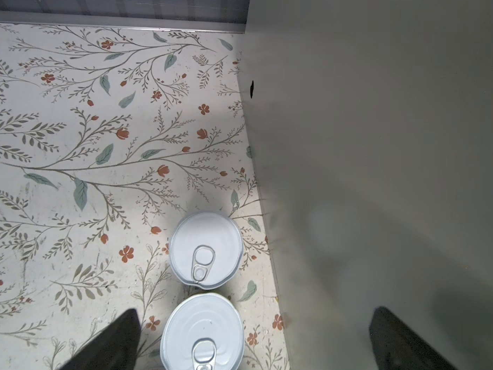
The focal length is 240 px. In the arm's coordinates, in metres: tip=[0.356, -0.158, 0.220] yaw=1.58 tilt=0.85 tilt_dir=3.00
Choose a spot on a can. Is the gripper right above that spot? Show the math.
Can: at (202, 336)
Where the gripper would land: (226, 302)
Error right in the image ≈ -0.020 m
Error up in the image ≈ -0.027 m
Image right, in the arm's axes = (cos(yaw), sin(yaw)) = (cos(1.58), sin(1.58)) = (-0.009, 1.000)
Image up, in the arm's axes = (-sin(yaw), cos(yaw)) = (-1.000, -0.009)
Move = error right × image right + error up × image up = -0.020 × (-0.009, 1.000) + (-0.027) × (-1.000, -0.009) = (0.027, -0.020) m
Goal = tip + move = (0.356, -0.158) + (0.027, -0.020) = (0.383, -0.178) m
Length of the move = √(0.027² + (-0.020)²) = 0.034 m
Lined up (within 0.02 m)? 0.034 ≥ 0.02, so no
